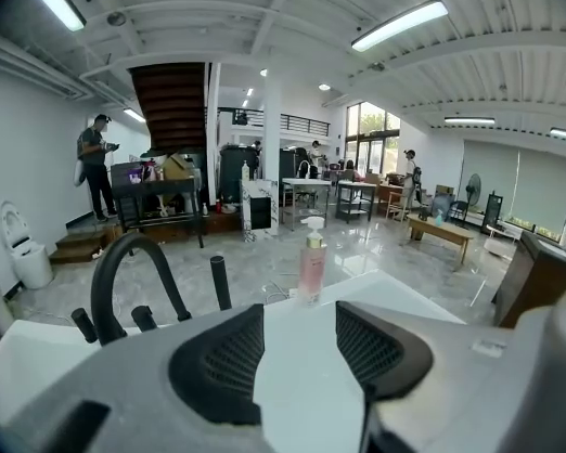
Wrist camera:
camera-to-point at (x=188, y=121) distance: 2.93 m.
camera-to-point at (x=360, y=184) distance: 2.90 m.
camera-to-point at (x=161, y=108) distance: 2.37 m.
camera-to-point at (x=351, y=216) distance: 3.55 m.
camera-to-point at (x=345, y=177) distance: 4.14 m.
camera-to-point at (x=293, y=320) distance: 0.41 m.
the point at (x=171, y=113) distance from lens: 2.59 m.
